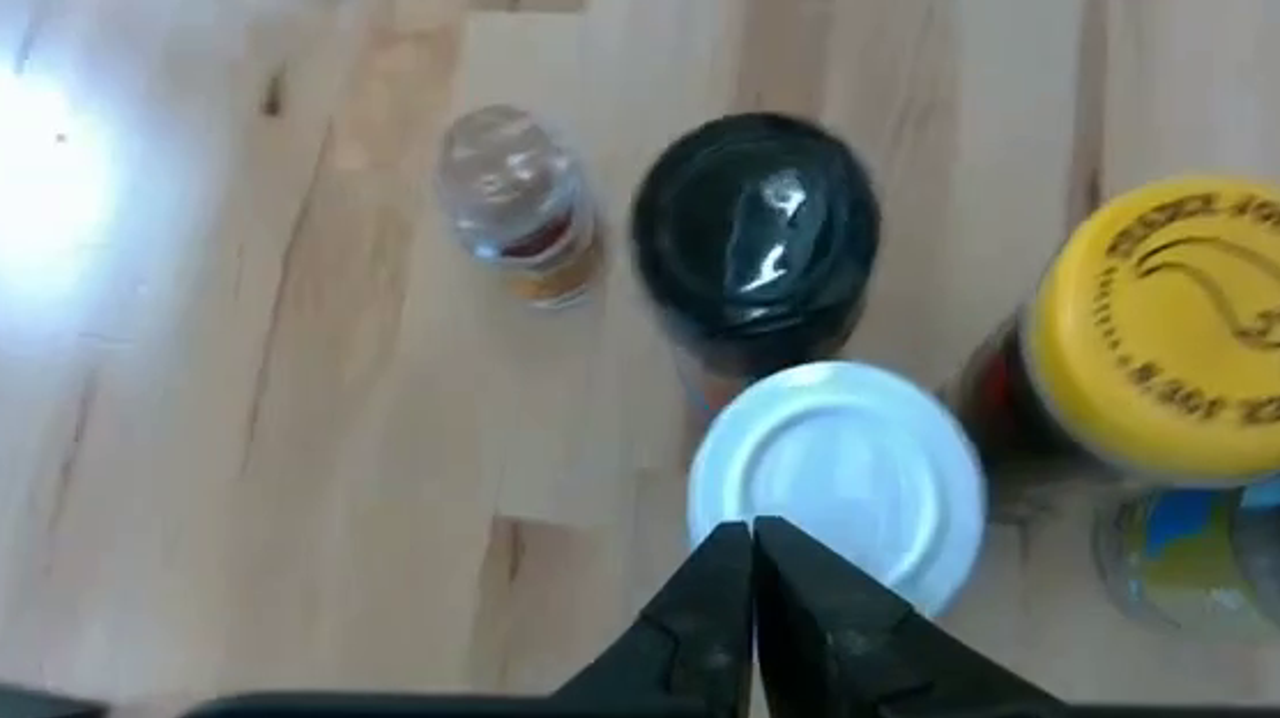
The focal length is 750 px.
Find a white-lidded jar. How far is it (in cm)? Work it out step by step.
Position in the image: (839, 452)
Edges: (709, 432), (984, 517)
Size in pixels = sqrt((984 - 709)^2 + (517 - 432)^2) = 288 px
Real size: about 4.4 cm
Depth = focal length * real size / size in pixels = 750 * 4.4 / 288 = 11.5 cm
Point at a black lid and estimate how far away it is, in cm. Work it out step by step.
Position in the image: (756, 203)
Edges: (633, 206), (868, 271)
Size in pixels = sqrt((868 - 633)^2 + (271 - 206)^2) = 244 px
Real size: about 4.3 cm
Depth = focal length * real size / size in pixels = 750 * 4.3 / 244 = 13.2 cm
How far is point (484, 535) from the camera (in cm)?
23.3
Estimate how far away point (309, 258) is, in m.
0.261
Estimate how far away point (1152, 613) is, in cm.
19.1
